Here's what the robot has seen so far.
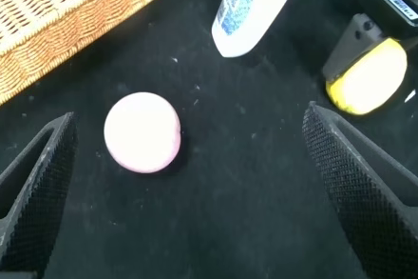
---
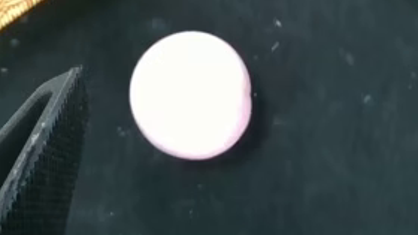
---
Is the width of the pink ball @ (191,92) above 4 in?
nope
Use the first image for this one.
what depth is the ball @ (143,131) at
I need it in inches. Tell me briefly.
It's roughly 10.0 in from the lens.
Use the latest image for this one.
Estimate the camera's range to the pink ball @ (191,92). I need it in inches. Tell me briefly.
That's 9.9 in.
